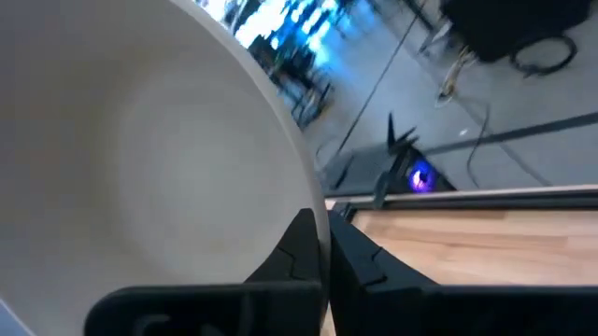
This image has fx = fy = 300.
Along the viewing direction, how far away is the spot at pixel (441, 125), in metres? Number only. 2.29
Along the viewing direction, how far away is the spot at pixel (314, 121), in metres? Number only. 5.05
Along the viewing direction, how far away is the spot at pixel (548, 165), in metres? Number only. 1.46
